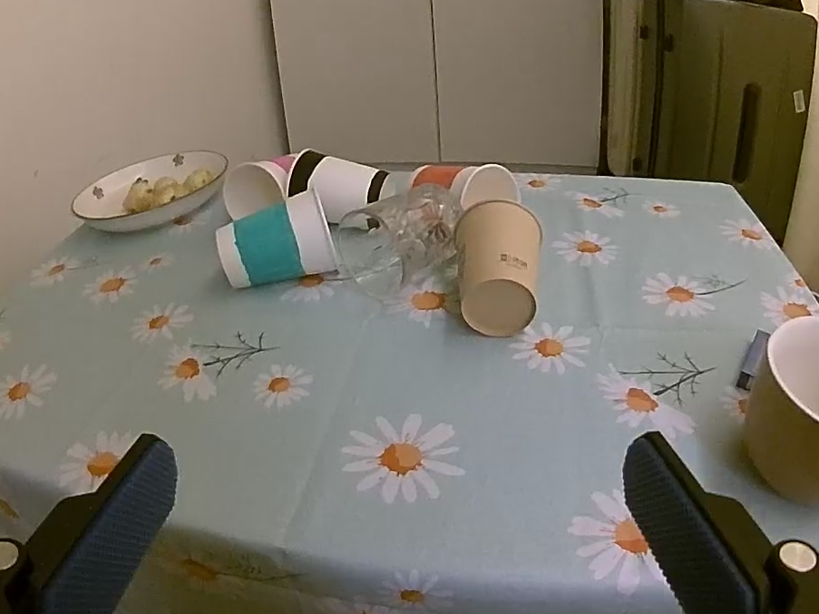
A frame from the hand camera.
Prompt: To reach the beige cup at (x=501, y=236), which way would the teal-banded paper cup at (x=278, y=244) need to slide across the image, right or left?
Response: right

Prompt: The teal-banded paper cup at (x=278, y=244) wider than 4 centimeters? (Y/N)
Response: Y

Prompt: Is the beige cup at (x=501, y=236) narrower than a width of 10 centimeters? (Y/N)
Response: Y

